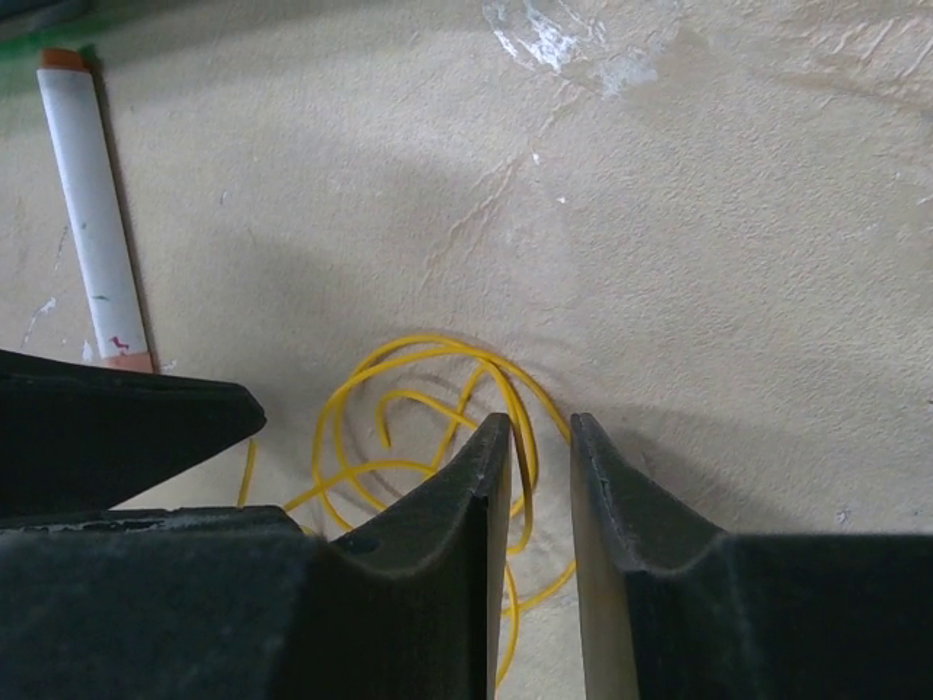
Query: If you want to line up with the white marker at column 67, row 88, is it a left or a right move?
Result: left
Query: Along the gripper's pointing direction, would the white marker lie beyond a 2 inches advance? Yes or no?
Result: yes
